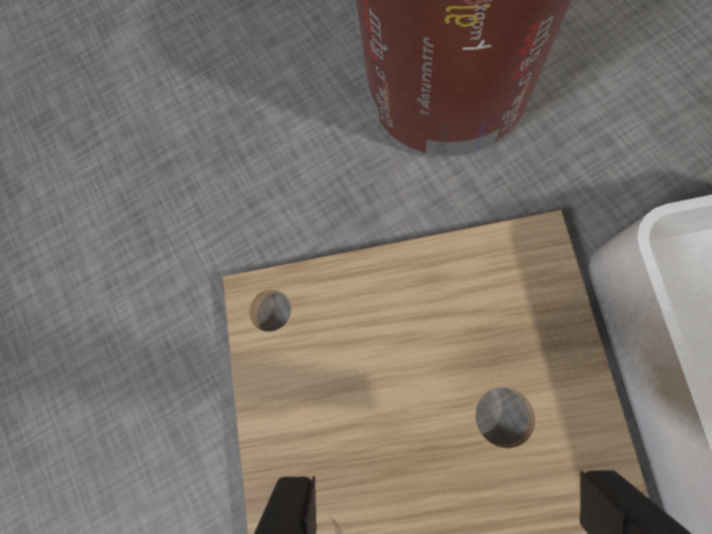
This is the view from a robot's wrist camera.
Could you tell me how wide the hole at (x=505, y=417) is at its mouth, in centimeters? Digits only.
2

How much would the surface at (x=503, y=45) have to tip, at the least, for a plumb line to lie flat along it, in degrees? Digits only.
0

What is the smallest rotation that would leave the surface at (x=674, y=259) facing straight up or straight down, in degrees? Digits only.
0

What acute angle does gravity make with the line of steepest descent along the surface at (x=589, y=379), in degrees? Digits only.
90

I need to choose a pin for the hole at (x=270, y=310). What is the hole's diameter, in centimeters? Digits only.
2

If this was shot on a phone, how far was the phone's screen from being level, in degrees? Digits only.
15

